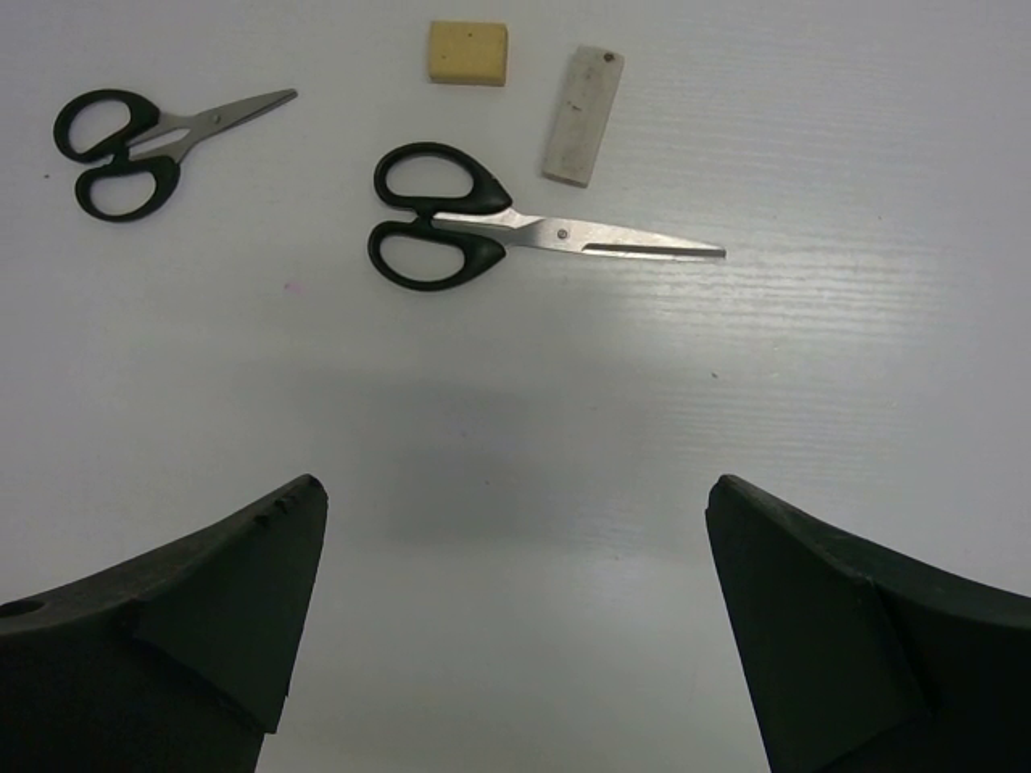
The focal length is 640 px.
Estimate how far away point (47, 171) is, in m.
0.301
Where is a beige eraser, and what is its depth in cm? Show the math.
Position in the image: (467, 49)
Edges: (429, 52), (506, 55)
Apparent size = √((506 − 429)² + (55 − 52)²) = 77 px
Actual size ≈ 3.3 cm
Depth = focal length × actual size / apparent size = 640 × 3.3 / 77 = 27.4 cm
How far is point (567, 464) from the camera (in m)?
0.296
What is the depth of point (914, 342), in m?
0.272
